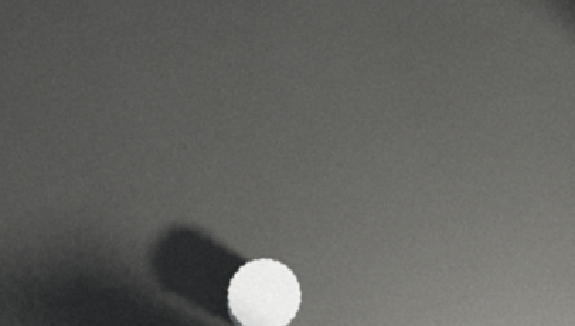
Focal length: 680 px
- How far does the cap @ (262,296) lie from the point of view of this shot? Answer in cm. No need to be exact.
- It's 18cm away.
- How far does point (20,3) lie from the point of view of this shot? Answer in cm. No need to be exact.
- It's 22cm away.
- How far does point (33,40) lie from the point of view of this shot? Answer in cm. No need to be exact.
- It's 22cm away.
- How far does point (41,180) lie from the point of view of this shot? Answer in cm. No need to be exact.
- It's 21cm away.
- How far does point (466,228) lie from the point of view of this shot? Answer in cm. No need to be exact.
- It's 22cm away.
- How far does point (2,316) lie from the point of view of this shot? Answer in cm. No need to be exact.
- It's 20cm away.
